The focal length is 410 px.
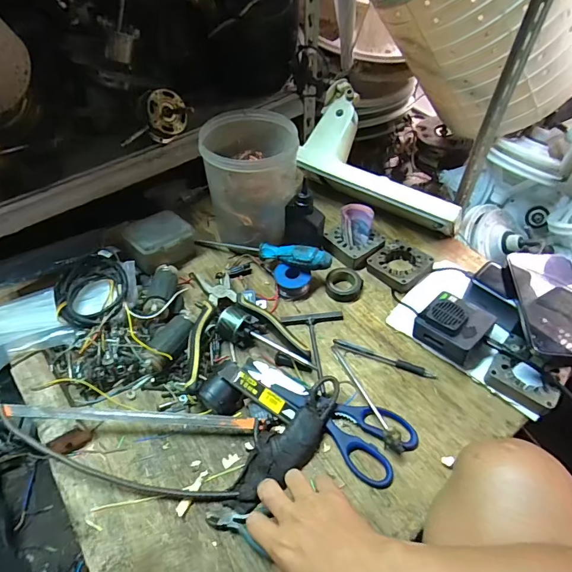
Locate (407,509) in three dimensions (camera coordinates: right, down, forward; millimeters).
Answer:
(128, 235, 426)

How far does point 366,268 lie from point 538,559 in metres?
0.41

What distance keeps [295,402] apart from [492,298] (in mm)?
297

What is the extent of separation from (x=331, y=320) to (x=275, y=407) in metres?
0.16

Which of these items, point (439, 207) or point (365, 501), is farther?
point (439, 207)

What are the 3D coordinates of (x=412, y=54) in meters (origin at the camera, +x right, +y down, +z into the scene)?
(0.220, -0.403, 0.705)

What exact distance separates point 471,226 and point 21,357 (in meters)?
0.74

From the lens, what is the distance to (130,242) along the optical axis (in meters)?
0.60

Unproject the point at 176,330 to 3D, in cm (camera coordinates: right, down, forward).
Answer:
(-14.2, 5.8, 52.5)

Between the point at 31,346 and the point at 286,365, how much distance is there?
320mm

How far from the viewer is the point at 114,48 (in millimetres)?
660

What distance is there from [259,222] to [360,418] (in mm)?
317

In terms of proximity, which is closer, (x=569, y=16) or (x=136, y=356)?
(x=136, y=356)

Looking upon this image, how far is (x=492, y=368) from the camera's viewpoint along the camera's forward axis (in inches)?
19.52

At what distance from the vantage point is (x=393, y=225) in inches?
28.03

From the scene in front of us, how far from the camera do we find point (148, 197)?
2.734ft

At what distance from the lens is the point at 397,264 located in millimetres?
636

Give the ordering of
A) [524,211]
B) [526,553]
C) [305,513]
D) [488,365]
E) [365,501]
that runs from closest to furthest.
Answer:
1. [526,553]
2. [305,513]
3. [365,501]
4. [488,365]
5. [524,211]

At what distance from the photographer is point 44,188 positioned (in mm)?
639

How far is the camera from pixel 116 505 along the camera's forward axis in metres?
0.43

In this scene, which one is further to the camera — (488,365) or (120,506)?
(488,365)

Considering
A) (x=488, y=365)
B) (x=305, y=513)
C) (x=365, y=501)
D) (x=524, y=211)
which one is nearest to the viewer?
(x=305, y=513)

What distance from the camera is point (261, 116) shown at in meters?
0.59
